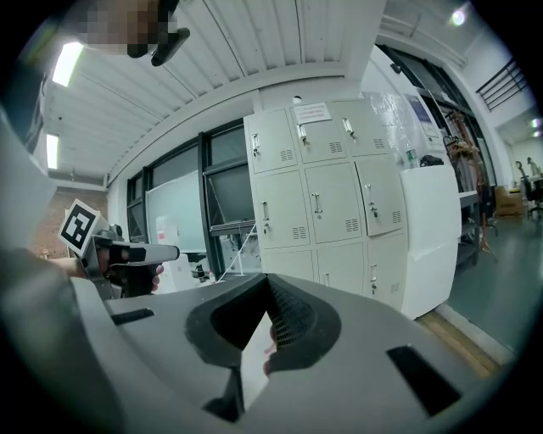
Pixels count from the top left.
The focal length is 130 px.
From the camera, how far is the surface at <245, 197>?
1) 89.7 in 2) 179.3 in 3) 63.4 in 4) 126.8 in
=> 3)
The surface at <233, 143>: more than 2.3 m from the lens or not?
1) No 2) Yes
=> 1)
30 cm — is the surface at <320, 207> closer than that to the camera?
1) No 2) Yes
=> 1)
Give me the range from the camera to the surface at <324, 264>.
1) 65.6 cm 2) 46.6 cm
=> 1)
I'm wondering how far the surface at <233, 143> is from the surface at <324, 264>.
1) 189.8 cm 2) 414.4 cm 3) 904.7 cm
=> 1)
